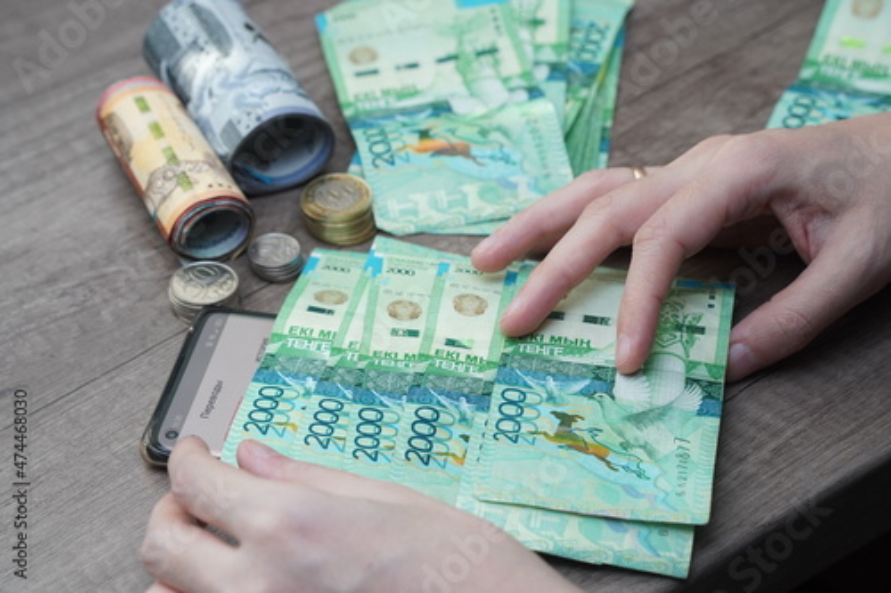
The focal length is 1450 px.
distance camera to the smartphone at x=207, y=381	46.1 cm
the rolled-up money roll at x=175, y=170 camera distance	50.1 cm
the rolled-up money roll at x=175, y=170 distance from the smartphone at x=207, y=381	8.3 cm
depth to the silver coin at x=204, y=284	49.1 cm
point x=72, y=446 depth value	45.4 cm
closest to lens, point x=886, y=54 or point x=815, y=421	point x=815, y=421
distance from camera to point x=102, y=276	50.5 cm
